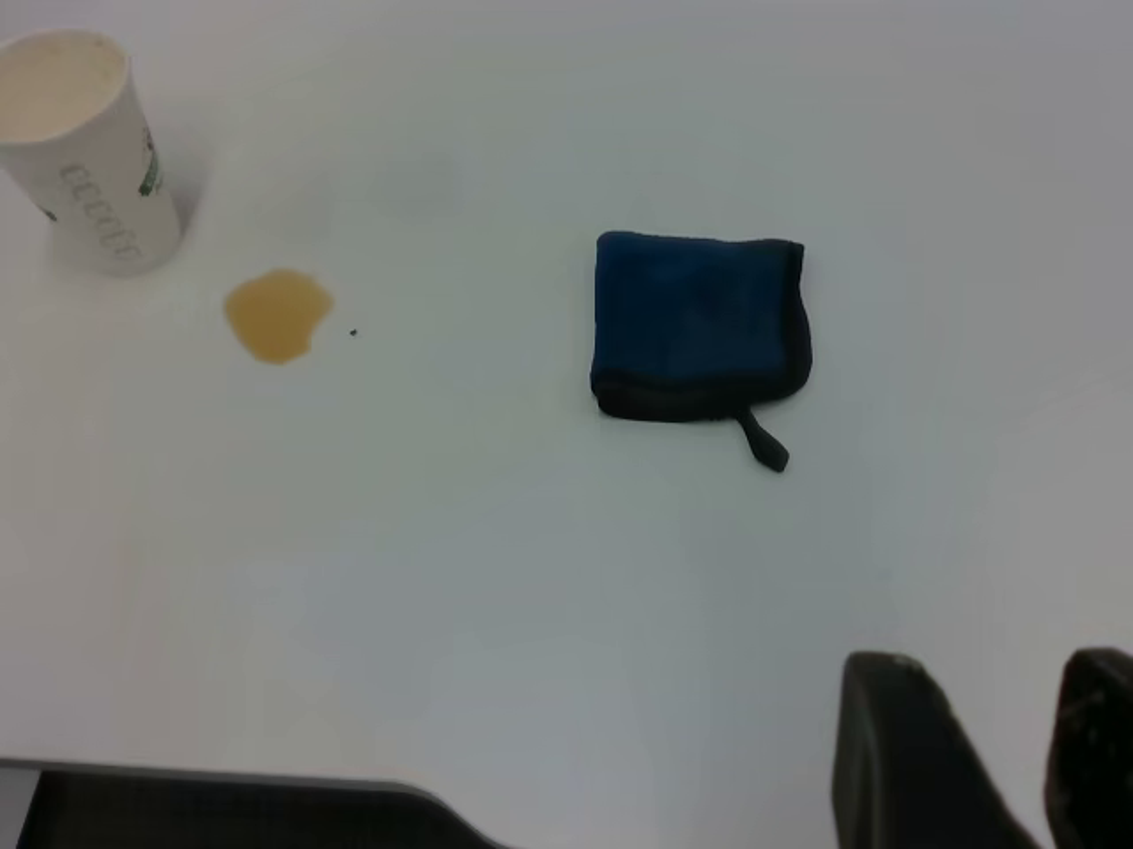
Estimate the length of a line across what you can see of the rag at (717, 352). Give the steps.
True span: about 11.4 cm
Opposite edges: (593, 346), (811, 357)
Apparent span = sqrt((811 - 593)^2 + (357 - 346)^2) = 218 px
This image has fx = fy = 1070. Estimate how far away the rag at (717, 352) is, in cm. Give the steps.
Depth = focal length * true span / apparent span = 1070 * 11.4 / 218 = 56.0 cm
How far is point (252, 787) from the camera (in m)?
0.47
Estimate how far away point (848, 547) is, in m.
0.52
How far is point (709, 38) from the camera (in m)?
0.72
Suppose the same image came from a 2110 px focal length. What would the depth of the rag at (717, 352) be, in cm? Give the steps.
Depth = focal length * true span / apparent span = 2110 * 11.4 / 218 = 110.3 cm
